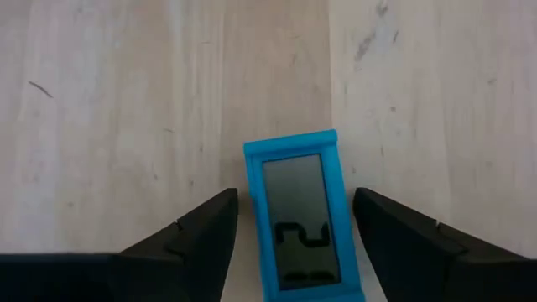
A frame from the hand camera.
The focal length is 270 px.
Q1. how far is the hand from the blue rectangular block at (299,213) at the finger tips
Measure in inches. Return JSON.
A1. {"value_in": 0.5}

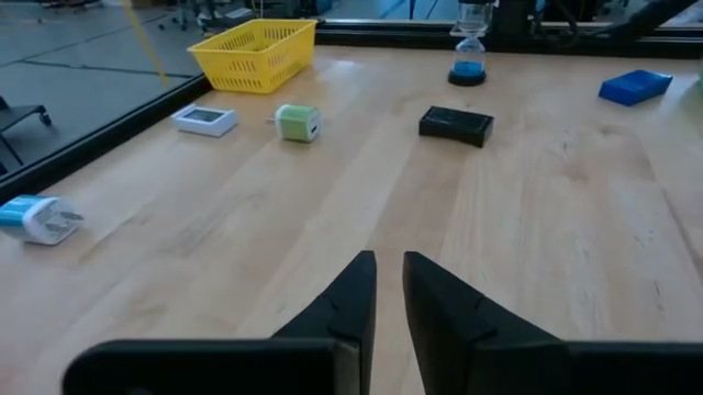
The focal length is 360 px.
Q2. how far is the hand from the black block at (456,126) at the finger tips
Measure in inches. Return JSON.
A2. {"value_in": 9.5}

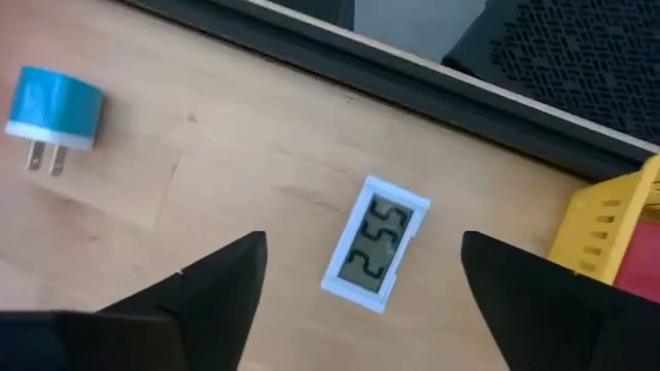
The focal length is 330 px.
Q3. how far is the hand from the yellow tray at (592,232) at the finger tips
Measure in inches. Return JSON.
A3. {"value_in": 4.2}

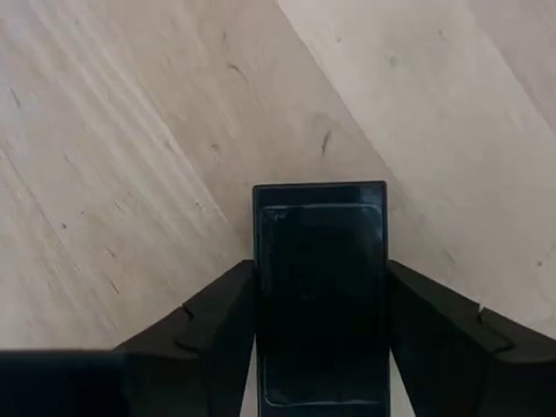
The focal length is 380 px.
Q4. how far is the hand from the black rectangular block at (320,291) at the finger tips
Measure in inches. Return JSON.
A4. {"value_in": 0.7}

